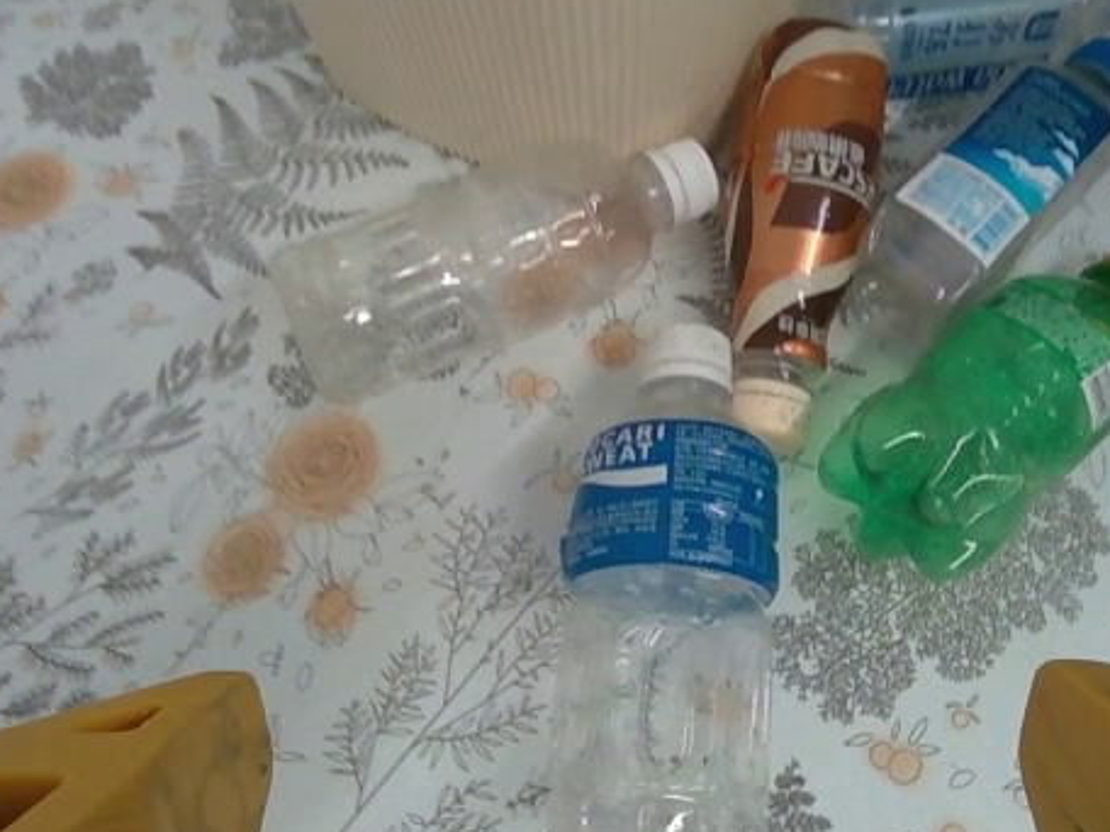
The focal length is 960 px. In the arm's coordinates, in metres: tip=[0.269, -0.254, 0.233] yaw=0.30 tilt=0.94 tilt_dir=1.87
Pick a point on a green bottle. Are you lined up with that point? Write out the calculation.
Green bottle: at (991, 419)
Spot straight below the gripper: (647, 819)
Gap right in the image ≈ 0.105 m
Gap up in the image ≈ 0.107 m
Image right, in the arm's axes = (cos(yaw), sin(yaw)) = (cos(0.30), sin(0.30)) = (0.955, 0.296)
Image up, in the arm's axes = (-sin(yaw), cos(yaw)) = (-0.296, 0.955)
Move = gap right · image right + gap up · image up = 0.105 · (0.955, 0.296) + 0.107 · (-0.296, 0.955) = (0.069, 0.133) m
New position = tip + move = (0.269, -0.254) + (0.069, 0.133) = (0.338, -0.121) m
Distance to move = √(0.069² + 0.133²) = 0.150 m
Lined up (within 0.02 m)? 0.150 ≥ 0.02, so no
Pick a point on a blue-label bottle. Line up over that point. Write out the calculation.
Blue-label bottle: at (668, 628)
Spot straight below the gripper: (647, 819)
Gap right in the image ≈ 0.008 m
Gap up in the image ≈ 0.055 m
Image right, in the arm's axes = (cos(yaw), sin(yaw)) = (cos(0.30), sin(0.30)) = (0.955, 0.296)
Image up, in the arm's axes = (-sin(yaw), cos(yaw)) = (-0.296, 0.955)
Move = gap right · image right + gap up · image up = 0.008 · (0.955, 0.296) + 0.055 · (-0.296, 0.955) = (-0.009, 0.055) m
New position = tip + move = (0.269, -0.254) + (-0.009, 0.055) = (0.260, -0.199) m
Distance to move = √((-0.009)² + 0.055²) = 0.056 m
Lined up before the move (within 0.02 m)? 0.056 ≥ 0.02, so no
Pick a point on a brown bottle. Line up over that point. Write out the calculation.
Brown bottle: at (794, 200)
Spot straight below the gripper: (647, 819)
Gap right in the image ≈ 0.055 m
Gap up in the image ≈ 0.199 m
Image right, in the arm's axes = (cos(yaw), sin(yaw)) = (cos(0.30), sin(0.30)) = (0.955, 0.296)
Image up, in the arm's axes = (-sin(yaw), cos(yaw)) = (-0.296, 0.955)
Move = gap right · image right + gap up · image up = 0.055 · (0.955, 0.296) + 0.199 · (-0.296, 0.955) = (-0.006, 0.206) m
New position = tip + move = (0.269, -0.254) + (-0.006, 0.206) = (0.263, -0.048) m
Distance to move = √((-0.006)² + 0.206²) = 0.206 m
Lined up before the move (within 0.02 m)? 0.206 ≥ 0.02, so no
